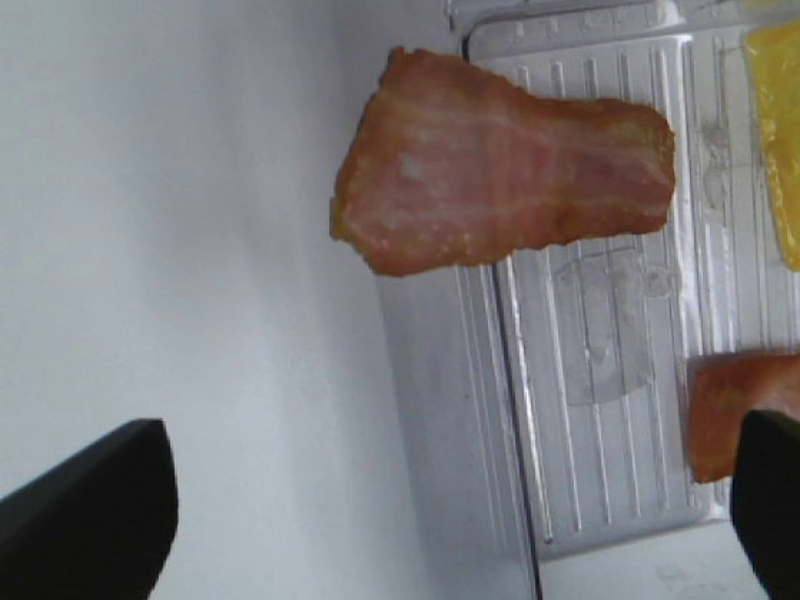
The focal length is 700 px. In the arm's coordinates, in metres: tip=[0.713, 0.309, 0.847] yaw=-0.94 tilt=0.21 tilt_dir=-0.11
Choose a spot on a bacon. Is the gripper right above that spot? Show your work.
Bacon: at (465, 171)
Spot straight below the gripper: (399, 304)
Offset right in the picture ≈ 0.010 m
Offset up in the picture ≈ 0.046 m
Picture right, in the arm's axes = (cos(yaw), sin(yaw)) = (cos(-0.94), sin(-0.94)) = (0.590, -0.808)
Picture up, in the arm's axes = (-sin(yaw), cos(yaw)) = (0.808, 0.590)
Move = offset right × picture right + offset up × picture up = 0.010 × (0.590, -0.808) + 0.046 × (0.808, 0.590) = (0.043, 0.019) m
New position = tip + move = (0.713, 0.309) + (0.043, 0.019) = (0.756, 0.328) m
Distance to move = √(0.043² + 0.019²) = 0.047 m
Lined up (within 0.02 m)? 0.047 ≥ 0.02, so no
